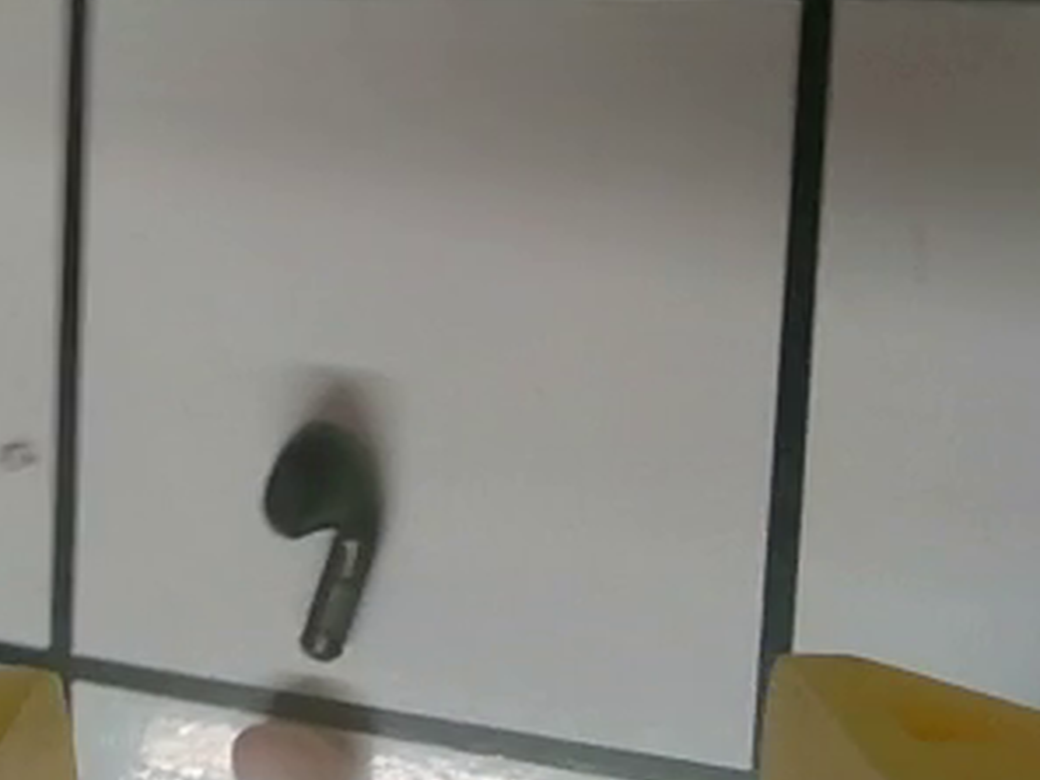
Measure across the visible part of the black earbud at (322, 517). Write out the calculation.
True size ≈ 3.2 cm
Edge pixels: (322, 421), (322, 659)
Apparent size = 659 − 421 = 238 px
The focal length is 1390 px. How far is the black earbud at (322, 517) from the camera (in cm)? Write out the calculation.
Depth = focal length × true size / apparent size = 1390 × 3.2 / 238 = 18.7 cm
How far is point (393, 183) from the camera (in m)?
0.183
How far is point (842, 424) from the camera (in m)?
0.167
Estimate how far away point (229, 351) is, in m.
0.191
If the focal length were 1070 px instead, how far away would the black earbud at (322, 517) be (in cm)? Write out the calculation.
Depth = focal length × true size / apparent size = 1070 × 3.2 / 238 = 14.4 cm
